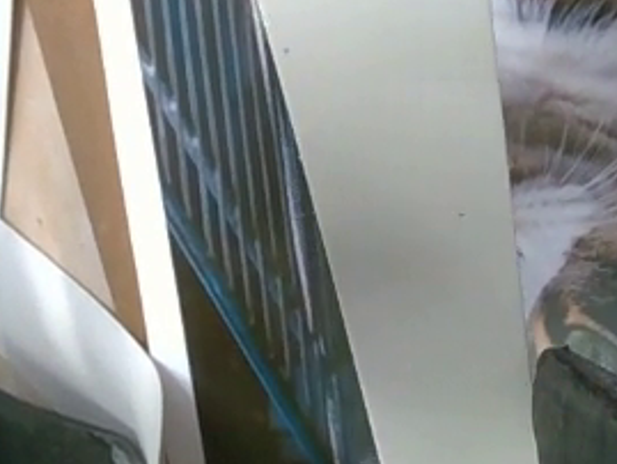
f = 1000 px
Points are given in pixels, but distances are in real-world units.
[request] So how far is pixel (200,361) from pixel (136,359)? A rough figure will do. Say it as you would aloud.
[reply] thirty-two millimetres
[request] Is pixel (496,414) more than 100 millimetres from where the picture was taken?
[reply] yes
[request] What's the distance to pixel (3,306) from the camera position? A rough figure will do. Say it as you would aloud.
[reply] three hundred fifty-three millimetres
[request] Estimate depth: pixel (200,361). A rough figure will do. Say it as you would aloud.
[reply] two hundred seventy-two millimetres
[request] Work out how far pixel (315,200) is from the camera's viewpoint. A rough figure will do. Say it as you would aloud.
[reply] two hundred thirty millimetres
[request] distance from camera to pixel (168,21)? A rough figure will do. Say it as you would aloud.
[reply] two hundred sixty-seven millimetres
